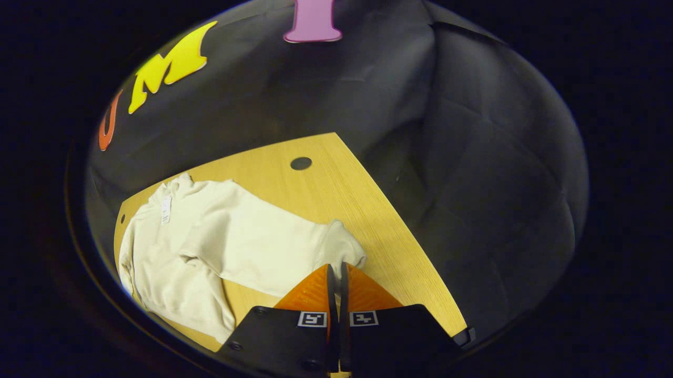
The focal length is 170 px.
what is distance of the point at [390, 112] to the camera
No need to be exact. ~54 centimetres
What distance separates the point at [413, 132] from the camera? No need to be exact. ~63 centimetres
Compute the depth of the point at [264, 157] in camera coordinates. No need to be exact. ~45 centimetres
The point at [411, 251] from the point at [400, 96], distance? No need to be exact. ~59 centimetres
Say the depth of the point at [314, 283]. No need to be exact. ~10 centimetres
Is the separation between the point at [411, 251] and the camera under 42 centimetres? yes
